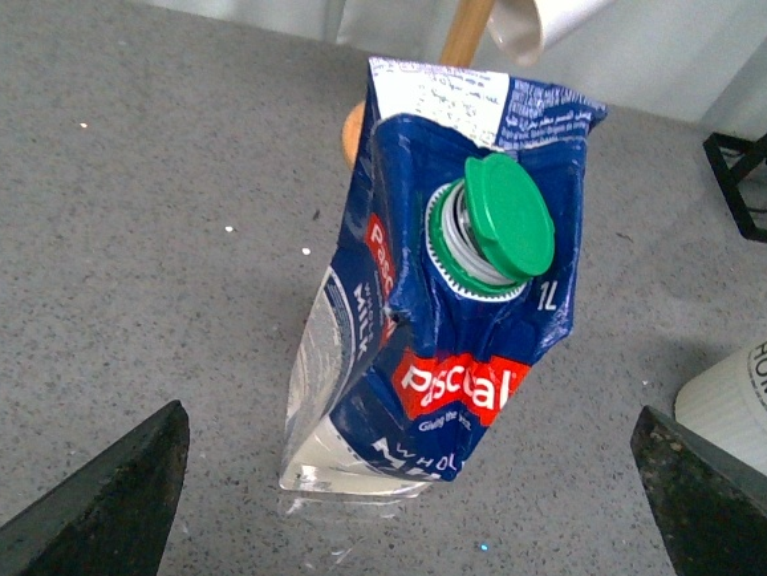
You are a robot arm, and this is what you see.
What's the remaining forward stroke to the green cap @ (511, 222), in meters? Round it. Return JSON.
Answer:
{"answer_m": 0.04}
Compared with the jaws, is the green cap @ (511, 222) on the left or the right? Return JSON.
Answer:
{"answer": "right"}
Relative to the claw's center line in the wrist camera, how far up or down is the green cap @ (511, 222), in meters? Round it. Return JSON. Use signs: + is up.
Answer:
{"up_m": 0.03}
